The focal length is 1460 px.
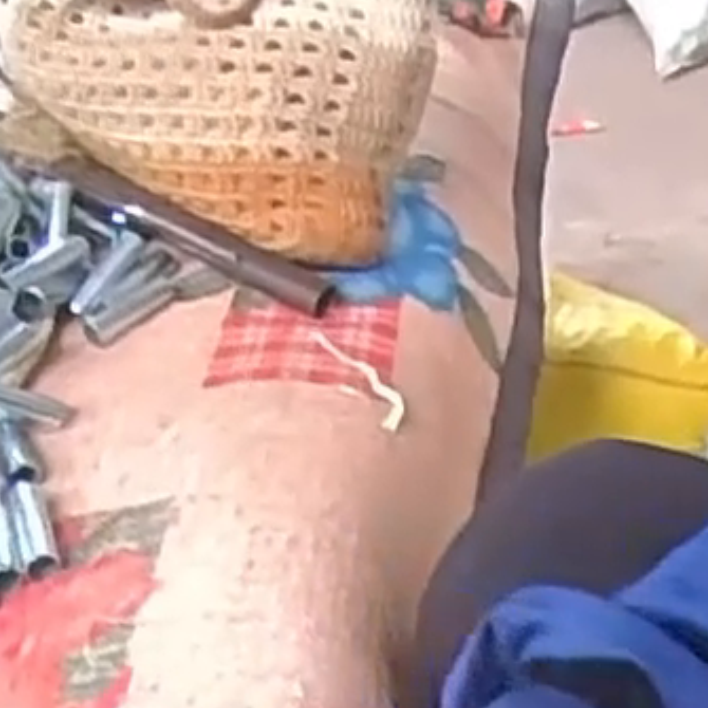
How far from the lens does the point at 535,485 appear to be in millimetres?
444

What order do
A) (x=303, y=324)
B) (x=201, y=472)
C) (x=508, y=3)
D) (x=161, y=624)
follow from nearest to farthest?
(x=161, y=624), (x=201, y=472), (x=303, y=324), (x=508, y=3)

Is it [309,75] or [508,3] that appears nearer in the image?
[309,75]

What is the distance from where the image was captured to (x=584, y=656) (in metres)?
0.29

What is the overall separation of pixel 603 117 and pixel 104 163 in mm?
1482

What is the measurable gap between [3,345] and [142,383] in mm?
59

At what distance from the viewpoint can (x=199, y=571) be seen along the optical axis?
0.46 meters

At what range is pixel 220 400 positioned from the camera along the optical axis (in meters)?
0.54

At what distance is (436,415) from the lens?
1.854 ft

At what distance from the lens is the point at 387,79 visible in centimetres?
61.1

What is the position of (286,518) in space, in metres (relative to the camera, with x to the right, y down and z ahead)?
(-0.022, 0.052, 0.473)

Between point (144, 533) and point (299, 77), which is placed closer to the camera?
point (144, 533)

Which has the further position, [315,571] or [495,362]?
[495,362]

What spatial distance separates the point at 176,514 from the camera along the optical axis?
19.00 inches

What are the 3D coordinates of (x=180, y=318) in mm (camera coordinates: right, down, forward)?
(-72, -15, 600)

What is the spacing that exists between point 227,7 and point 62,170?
0.11 metres

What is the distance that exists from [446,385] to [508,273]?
0.13 meters

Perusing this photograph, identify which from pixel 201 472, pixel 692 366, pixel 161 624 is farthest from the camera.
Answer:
pixel 692 366

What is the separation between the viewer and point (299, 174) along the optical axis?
1.964 feet

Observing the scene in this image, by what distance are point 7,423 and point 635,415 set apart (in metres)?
0.81

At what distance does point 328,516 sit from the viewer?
1.567 feet

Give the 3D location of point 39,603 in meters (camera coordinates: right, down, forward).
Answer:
(-0.099, 0.078, 0.460)
